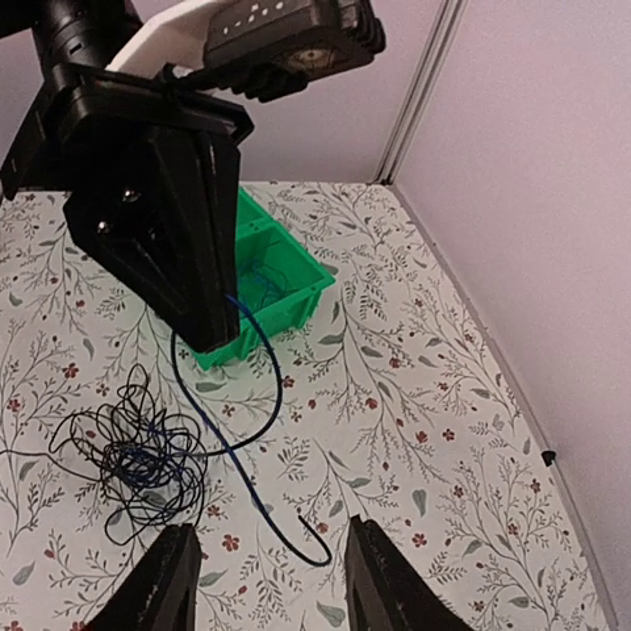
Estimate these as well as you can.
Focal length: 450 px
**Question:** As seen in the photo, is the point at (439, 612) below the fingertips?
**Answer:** Yes

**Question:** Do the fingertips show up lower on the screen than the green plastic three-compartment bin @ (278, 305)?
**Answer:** Yes

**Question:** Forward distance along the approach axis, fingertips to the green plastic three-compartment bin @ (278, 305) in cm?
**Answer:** About 38.1 cm

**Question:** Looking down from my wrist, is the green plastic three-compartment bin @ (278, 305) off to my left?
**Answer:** No

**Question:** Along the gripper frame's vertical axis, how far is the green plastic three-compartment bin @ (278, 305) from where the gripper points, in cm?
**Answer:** 11.3 cm down

